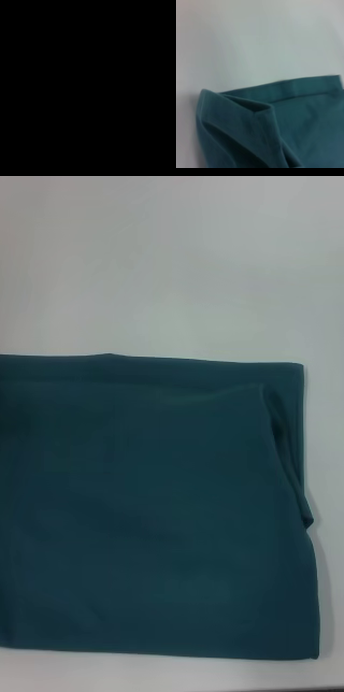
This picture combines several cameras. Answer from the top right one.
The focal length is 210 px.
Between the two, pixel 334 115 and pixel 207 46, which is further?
pixel 334 115

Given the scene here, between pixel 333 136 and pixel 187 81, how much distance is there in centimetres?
29.5

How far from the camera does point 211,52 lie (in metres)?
0.333

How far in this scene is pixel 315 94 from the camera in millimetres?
444

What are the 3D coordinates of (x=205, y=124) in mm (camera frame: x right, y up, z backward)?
(-71, -52, -276)

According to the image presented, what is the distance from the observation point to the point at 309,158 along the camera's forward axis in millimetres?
369

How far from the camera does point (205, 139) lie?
0.273 m

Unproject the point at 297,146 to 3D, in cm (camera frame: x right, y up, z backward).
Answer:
(6.4, -10.5, -36.4)

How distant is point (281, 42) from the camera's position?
0.445 m

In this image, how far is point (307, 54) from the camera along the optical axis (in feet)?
1.588

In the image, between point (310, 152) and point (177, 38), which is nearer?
point (177, 38)

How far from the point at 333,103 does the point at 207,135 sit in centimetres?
29.0

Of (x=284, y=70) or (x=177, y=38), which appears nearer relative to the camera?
(x=177, y=38)

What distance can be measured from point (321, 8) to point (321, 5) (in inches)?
0.49

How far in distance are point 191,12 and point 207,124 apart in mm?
182

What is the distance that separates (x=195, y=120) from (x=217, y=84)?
2.56 inches

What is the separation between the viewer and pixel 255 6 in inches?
17.28

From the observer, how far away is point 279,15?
475mm

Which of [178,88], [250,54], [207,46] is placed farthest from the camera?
[250,54]

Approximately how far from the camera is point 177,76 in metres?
0.287

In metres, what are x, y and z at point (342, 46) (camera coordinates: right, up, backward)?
(0.225, 0.103, -0.597)

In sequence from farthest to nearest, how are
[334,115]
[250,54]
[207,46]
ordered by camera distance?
[334,115] → [250,54] → [207,46]
